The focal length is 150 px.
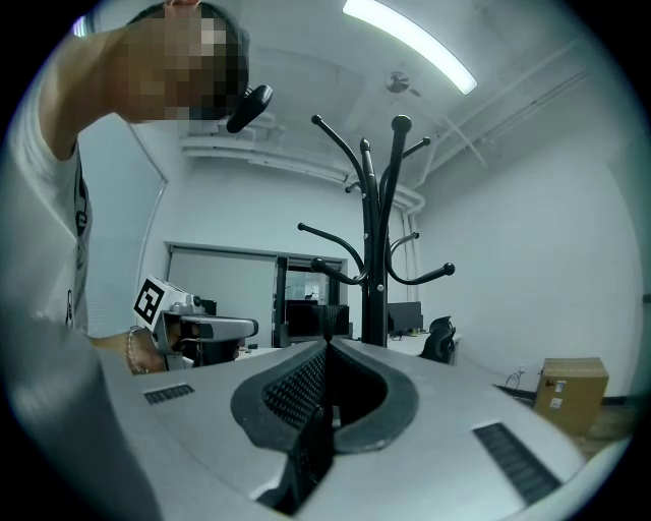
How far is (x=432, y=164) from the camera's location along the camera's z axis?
2.093 metres

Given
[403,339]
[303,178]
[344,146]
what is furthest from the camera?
[303,178]

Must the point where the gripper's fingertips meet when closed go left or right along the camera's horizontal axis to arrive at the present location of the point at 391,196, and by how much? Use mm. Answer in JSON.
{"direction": "right", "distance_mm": 95}

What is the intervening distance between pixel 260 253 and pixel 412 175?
2.843 metres

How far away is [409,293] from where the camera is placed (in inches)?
91.69

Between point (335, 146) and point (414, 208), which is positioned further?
point (414, 208)

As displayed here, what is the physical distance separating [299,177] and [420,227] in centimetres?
221.2

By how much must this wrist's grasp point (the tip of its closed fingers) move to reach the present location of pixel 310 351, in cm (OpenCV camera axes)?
(-0.5, 0.8, -1.4)

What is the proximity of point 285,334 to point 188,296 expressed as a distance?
1.450 metres

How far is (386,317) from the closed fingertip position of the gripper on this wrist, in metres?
0.195

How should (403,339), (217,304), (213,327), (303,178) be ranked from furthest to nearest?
(303,178) → (403,339) → (217,304) → (213,327)

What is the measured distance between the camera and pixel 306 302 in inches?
79.09

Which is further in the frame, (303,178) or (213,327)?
(303,178)

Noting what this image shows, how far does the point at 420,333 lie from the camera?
2.011m

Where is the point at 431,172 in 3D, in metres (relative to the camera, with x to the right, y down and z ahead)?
(1.874, -1.598, 2.253)

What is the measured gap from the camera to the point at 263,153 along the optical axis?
1.539m

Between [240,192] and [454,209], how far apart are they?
3040 millimetres

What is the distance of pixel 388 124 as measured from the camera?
1.739 m

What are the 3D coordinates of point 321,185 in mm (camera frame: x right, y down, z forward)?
(-96, -1095, 2114)

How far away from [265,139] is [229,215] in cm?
113.2

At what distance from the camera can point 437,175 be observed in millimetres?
2139

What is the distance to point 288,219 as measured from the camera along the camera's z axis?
1.851 metres

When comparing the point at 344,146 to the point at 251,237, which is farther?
the point at 251,237

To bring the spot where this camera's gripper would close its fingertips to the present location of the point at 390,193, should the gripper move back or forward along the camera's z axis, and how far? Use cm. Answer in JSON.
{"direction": "forward", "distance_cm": 8.9}

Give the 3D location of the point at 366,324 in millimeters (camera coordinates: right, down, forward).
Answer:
(72, 121, 275)

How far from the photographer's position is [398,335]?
75.57 inches

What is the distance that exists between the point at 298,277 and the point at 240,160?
1856 millimetres
